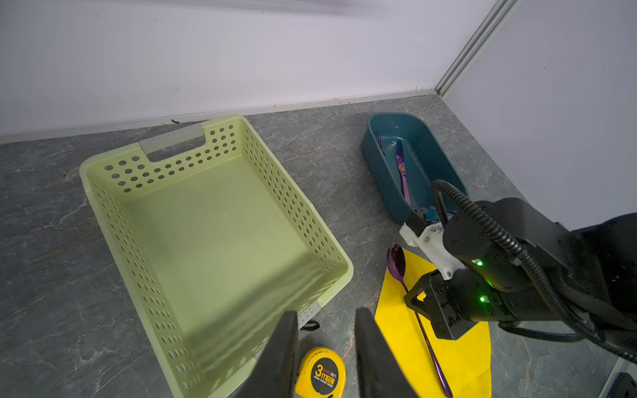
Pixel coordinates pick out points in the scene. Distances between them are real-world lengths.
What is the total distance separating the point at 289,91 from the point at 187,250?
38.6 centimetres

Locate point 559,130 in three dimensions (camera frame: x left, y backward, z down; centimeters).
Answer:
(-59.4, -55.9, -15.5)

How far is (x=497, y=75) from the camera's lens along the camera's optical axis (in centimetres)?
65.1

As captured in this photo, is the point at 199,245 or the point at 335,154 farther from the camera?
the point at 335,154

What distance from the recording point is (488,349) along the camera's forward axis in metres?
0.370

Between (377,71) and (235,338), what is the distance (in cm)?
63.6

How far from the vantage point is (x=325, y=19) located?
1.424ft

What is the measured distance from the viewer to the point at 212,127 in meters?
0.342

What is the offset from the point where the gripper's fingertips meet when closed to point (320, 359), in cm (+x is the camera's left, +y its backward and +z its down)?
(0.2, -18.6, 14.0)

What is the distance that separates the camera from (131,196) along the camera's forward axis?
1.074 feet

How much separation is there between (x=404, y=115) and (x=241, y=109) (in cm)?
37.4

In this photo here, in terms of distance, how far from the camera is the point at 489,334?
1.259 ft

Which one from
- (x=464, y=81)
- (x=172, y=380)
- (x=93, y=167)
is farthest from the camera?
(x=464, y=81)

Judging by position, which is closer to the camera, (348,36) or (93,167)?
(93,167)

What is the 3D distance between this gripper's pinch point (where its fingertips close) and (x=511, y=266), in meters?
0.179

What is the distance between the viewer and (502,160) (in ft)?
2.222

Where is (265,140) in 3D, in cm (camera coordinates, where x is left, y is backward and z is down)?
(11.7, -45.9, -10.6)

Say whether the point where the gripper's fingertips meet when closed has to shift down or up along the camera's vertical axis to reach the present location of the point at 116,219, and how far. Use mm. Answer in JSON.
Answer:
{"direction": "up", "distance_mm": 25}

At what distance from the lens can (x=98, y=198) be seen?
0.256 m

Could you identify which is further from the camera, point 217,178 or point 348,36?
point 348,36

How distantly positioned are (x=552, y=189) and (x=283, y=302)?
2.409 feet

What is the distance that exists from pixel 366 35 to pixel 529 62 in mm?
451

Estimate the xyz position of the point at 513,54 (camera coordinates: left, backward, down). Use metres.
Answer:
(-0.522, -0.611, -0.364)

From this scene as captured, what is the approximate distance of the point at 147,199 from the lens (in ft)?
1.112

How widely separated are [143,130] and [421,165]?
0.574 metres

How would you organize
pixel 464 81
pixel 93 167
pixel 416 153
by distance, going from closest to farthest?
1. pixel 93 167
2. pixel 416 153
3. pixel 464 81

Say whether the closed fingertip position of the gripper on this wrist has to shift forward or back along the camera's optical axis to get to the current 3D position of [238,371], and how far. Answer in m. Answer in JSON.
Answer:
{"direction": "forward", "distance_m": 0.115}
